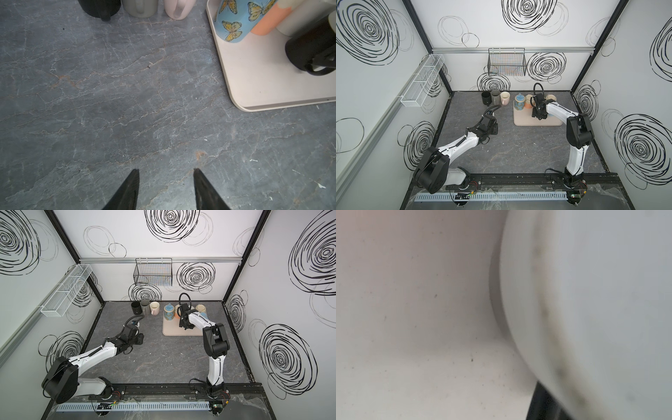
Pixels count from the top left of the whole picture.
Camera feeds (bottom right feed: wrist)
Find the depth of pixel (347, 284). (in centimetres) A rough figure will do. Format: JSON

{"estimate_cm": 14}

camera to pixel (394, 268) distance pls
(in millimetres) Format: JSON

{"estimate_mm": 137}

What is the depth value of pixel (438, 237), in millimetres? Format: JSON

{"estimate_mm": 136}

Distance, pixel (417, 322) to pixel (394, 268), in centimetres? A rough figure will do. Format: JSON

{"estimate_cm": 3}

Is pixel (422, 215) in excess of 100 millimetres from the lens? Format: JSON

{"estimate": true}

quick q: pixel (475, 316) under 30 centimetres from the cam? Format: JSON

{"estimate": true}

